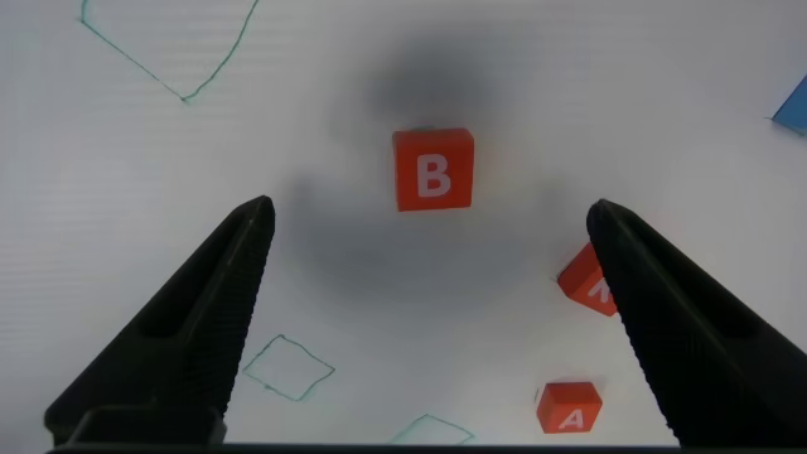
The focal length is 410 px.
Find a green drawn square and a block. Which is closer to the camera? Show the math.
Green drawn square: pixel (259, 367), depth ≈ 22.4 cm
Block: pixel (433, 151), depth ≈ 15.3 cm
Compare the depths: 15.3 < 22.4
Answer: block
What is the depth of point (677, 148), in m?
0.18
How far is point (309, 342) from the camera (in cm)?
21.8
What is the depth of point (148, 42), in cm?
14.2
